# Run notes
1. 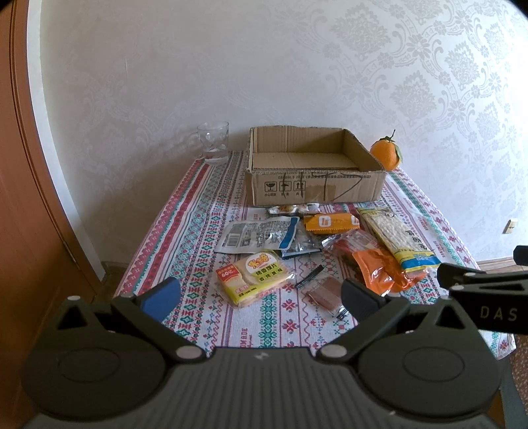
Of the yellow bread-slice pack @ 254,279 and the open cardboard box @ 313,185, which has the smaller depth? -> yellow bread-slice pack
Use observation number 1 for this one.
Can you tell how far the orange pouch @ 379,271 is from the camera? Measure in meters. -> 0.280
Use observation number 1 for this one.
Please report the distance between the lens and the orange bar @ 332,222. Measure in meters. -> 0.322
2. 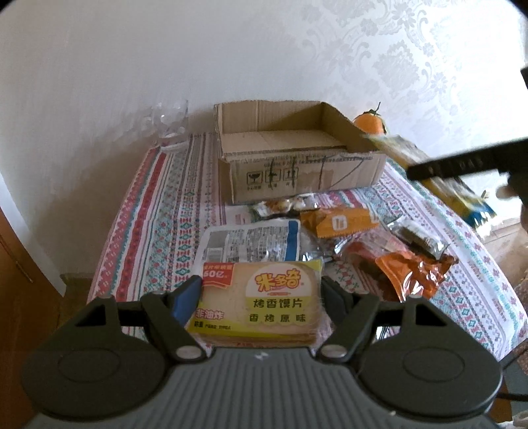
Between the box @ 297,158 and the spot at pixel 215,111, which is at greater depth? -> spot at pixel 215,111
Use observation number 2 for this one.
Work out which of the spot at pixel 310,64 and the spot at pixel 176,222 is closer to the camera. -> spot at pixel 176,222
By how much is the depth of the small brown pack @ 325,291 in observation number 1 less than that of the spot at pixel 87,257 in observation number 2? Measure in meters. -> 0.416
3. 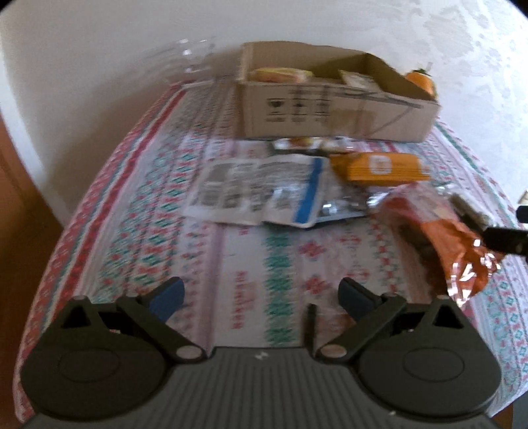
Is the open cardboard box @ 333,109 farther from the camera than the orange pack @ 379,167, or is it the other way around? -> open cardboard box
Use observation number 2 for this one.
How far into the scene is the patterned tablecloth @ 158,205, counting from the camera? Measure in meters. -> 0.337
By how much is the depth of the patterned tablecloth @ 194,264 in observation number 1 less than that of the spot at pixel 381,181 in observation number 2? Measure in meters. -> 0.075
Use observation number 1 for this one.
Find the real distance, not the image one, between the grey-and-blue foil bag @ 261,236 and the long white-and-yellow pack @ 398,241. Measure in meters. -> 0.196
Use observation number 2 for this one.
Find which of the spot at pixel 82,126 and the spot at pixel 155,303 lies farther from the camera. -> spot at pixel 82,126
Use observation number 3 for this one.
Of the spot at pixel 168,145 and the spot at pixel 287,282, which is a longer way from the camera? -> spot at pixel 168,145
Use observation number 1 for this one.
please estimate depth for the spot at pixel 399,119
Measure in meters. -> 0.563
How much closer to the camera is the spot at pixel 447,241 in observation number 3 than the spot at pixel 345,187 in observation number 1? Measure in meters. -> 0.266
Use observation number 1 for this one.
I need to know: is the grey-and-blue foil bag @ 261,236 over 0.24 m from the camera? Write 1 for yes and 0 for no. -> 1
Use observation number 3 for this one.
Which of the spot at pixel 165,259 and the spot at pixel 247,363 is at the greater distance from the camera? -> spot at pixel 165,259
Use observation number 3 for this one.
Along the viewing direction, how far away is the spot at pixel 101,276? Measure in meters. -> 0.154
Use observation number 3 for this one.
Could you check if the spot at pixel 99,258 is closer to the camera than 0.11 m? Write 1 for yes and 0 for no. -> 0
